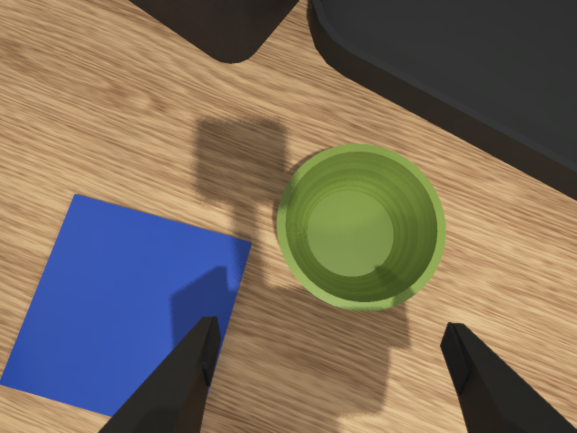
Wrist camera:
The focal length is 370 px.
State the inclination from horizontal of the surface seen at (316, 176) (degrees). 67
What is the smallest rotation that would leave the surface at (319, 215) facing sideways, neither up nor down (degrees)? 90
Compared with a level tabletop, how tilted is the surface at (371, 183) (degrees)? 63
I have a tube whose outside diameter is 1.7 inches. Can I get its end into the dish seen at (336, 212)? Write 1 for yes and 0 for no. 1
